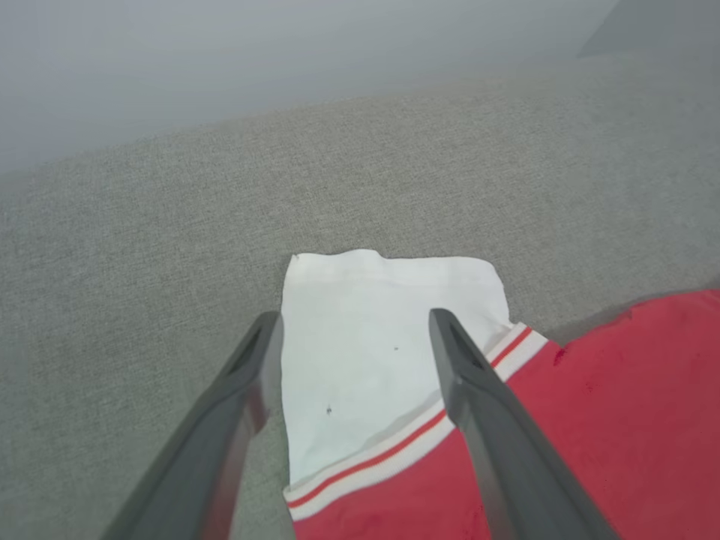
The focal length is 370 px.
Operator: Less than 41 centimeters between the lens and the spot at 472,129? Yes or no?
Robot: Yes
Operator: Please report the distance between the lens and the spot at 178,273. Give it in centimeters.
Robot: 23 centimeters
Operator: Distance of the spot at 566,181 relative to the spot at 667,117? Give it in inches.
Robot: 7 inches
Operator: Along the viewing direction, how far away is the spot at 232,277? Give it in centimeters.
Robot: 23 centimeters
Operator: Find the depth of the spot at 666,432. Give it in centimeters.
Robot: 22 centimeters
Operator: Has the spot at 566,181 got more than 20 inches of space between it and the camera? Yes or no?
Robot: No
